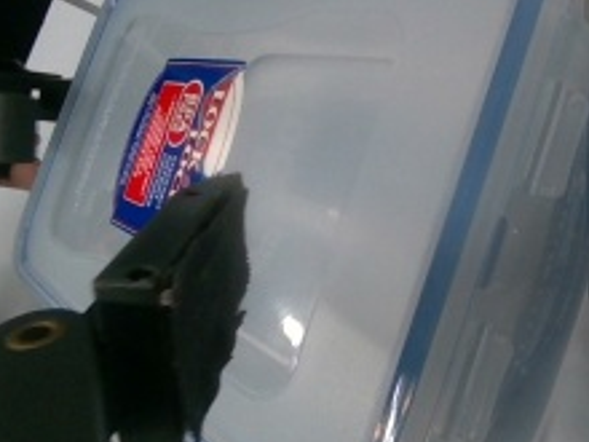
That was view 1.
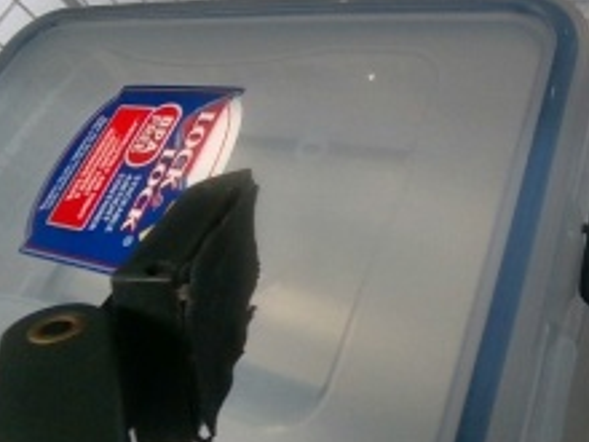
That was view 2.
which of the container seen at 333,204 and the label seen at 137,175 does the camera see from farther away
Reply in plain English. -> The label sits farther back.
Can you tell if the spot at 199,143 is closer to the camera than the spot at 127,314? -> No.
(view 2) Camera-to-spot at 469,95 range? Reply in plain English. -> Looks like 118 mm.
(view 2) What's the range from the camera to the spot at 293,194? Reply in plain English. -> It's 126 mm away.
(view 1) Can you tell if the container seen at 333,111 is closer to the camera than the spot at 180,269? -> No.
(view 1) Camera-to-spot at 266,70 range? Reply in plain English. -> It's roughly 139 mm from the lens.
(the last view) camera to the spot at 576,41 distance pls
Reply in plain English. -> Close to 109 mm.
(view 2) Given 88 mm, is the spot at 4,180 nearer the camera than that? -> No.
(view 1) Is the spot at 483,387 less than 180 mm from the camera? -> Yes.
